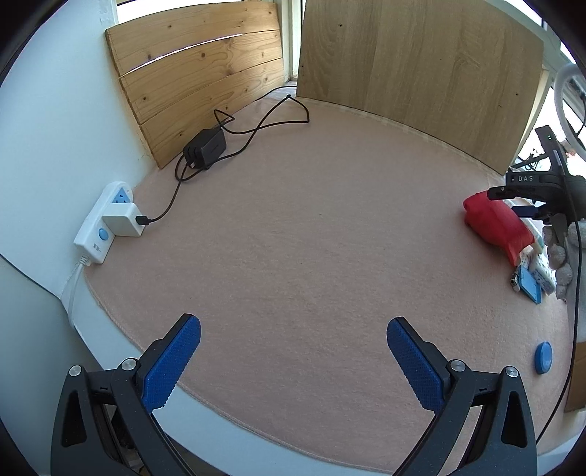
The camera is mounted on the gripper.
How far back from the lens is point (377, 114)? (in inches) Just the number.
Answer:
16.4
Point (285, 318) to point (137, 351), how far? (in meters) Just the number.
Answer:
0.162
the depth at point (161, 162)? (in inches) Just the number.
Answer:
12.2
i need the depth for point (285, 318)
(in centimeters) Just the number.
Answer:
20.0
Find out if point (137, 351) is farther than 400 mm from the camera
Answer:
nope
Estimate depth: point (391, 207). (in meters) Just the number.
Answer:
0.270
